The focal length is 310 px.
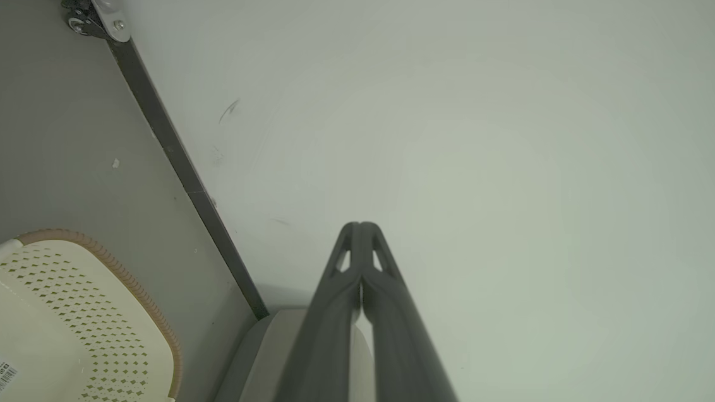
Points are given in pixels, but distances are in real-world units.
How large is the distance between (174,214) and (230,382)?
38.0 centimetres

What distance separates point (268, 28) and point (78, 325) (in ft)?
1.651

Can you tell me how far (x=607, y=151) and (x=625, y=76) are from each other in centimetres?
13.2

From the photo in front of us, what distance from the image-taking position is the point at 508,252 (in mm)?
674

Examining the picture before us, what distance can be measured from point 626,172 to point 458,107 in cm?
34.5

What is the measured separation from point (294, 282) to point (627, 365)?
3.139 ft

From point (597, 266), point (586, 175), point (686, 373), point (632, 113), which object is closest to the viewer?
point (632, 113)

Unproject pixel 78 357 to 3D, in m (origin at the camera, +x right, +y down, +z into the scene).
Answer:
(-0.388, 0.218, 0.425)

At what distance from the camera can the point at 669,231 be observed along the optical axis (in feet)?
1.964

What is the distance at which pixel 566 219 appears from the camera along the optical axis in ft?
2.012

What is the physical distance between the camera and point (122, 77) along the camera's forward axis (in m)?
0.540

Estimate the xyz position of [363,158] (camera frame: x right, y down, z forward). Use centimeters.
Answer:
(1.2, -8.2, 59.0)

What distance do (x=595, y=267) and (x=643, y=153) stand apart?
278 millimetres

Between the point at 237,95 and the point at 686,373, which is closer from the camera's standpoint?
the point at 237,95

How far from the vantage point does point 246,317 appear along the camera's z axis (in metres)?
0.850

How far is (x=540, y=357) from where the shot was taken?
2.802ft

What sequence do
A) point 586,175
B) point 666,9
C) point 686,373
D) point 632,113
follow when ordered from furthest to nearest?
point 686,373 → point 586,175 → point 632,113 → point 666,9

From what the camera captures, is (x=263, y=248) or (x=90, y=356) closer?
(x=90, y=356)

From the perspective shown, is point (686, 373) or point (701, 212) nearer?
point (701, 212)

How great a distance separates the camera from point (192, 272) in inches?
26.78

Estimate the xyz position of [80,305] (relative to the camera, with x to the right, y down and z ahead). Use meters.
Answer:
(-0.352, 0.133, 0.391)

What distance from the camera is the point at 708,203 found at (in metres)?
0.556

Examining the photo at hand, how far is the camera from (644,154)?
524 millimetres
